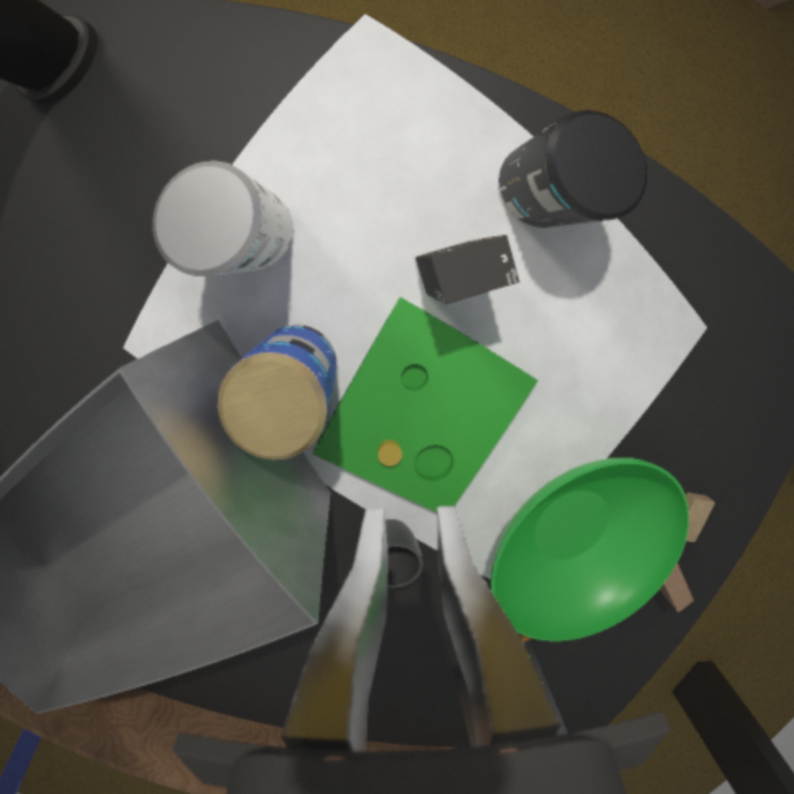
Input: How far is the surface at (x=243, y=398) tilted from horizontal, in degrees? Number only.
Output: 0
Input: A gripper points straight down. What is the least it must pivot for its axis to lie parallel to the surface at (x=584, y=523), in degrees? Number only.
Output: 90
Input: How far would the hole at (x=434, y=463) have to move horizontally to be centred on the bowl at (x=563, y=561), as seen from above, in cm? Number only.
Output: 18
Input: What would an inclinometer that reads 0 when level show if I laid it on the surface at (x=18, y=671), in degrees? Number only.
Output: 90
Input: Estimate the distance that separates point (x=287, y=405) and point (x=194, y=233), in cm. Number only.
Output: 11
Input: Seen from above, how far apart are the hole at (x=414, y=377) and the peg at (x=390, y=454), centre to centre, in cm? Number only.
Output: 7
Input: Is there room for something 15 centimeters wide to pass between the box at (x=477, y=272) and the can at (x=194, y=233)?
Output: no
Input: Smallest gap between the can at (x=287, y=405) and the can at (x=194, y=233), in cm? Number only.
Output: 5
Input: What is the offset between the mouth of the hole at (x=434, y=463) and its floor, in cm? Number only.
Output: 1
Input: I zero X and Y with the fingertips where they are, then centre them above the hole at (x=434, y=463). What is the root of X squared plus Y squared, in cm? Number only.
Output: 9
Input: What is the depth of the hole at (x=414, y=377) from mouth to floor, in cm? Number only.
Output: 1
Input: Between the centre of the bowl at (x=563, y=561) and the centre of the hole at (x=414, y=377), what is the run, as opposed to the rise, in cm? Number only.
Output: 24
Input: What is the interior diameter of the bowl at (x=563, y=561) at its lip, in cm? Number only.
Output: 21
